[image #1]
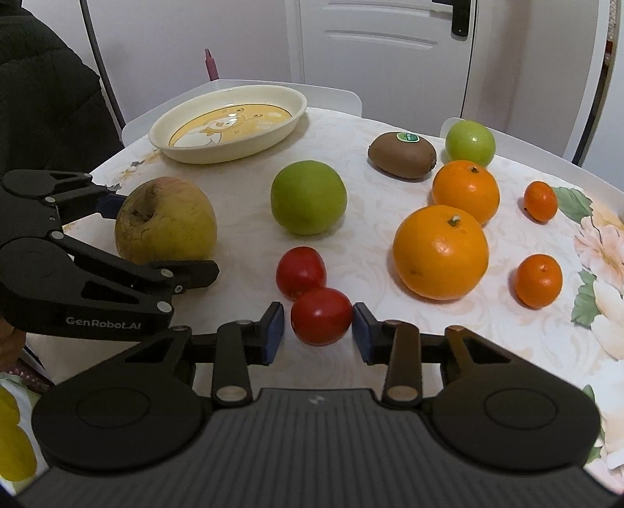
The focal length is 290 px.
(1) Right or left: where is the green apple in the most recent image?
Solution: left
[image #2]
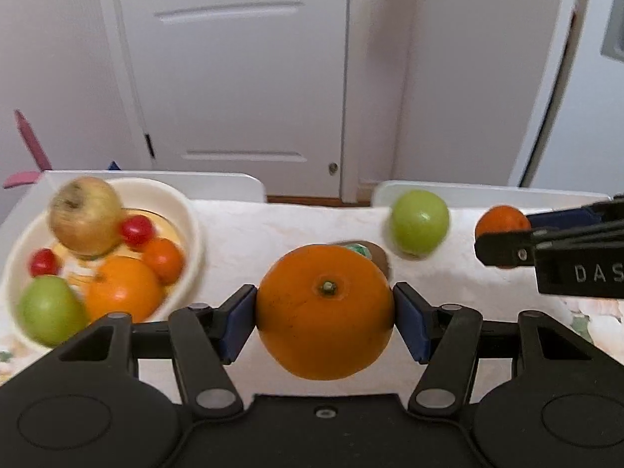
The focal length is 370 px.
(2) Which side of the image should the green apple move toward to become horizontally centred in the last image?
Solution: left
